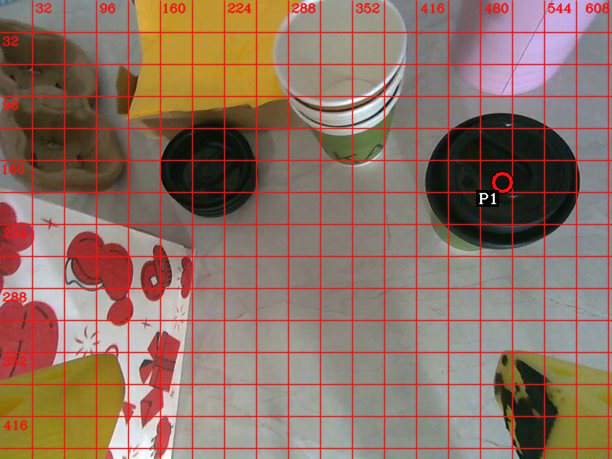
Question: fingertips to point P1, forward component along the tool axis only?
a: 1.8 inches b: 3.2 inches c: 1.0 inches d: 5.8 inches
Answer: d

